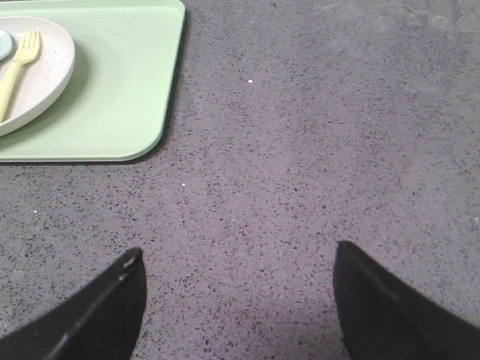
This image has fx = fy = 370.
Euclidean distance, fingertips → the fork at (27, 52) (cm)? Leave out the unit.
42.4

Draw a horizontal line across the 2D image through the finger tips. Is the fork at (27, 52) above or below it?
above

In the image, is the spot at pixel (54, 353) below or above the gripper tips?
below

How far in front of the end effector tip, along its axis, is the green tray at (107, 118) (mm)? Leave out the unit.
260

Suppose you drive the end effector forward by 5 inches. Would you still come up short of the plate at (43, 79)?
yes

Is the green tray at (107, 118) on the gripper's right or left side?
left

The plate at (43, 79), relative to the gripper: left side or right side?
left

